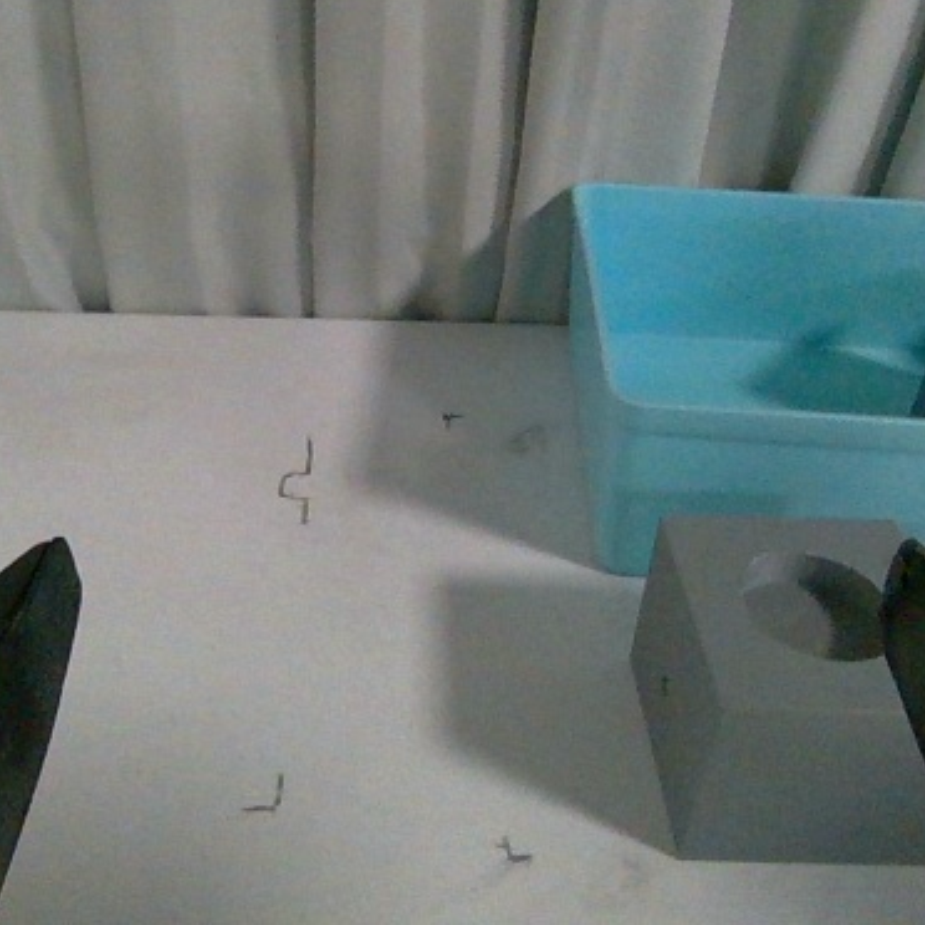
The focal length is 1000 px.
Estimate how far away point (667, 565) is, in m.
0.36
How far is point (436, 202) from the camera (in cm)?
60.8
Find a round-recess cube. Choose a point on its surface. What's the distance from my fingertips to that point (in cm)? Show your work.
Where the fingertips would meet: at (456, 552), depth ≈ 10.2 cm
Round-recess cube: at (786, 682), depth ≈ 30.9 cm
Ahead = object depth − fingertip depth = 30.9 − 10.2 = 20.7 cm
Right of the fingertips ≈ 12.2 cm
Down from the fingertips ≈ 8.5 cm
Straight-line distance = √(ahead² + right² + down²) = √(20.7² + 12.2² + 8.5²) = 25.5 cm
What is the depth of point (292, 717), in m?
0.40
